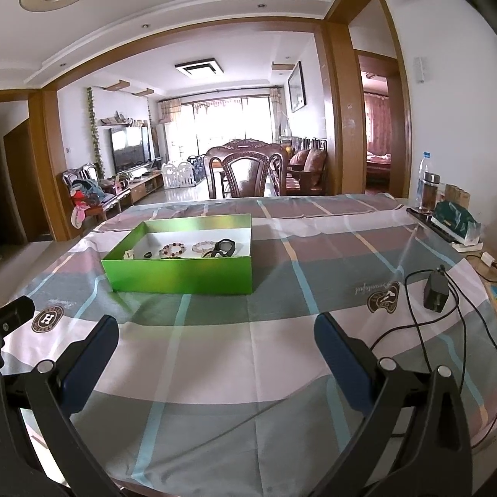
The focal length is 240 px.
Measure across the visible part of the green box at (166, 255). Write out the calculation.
Real span ≈ 30.2 cm
Edge pixels: (104, 257), (250, 254)
Span in pixels = √((250 - 104)² + (257 - 254)²) = 146 px
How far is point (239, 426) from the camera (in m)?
0.191
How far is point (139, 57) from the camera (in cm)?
254.5
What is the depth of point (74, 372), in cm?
6.7
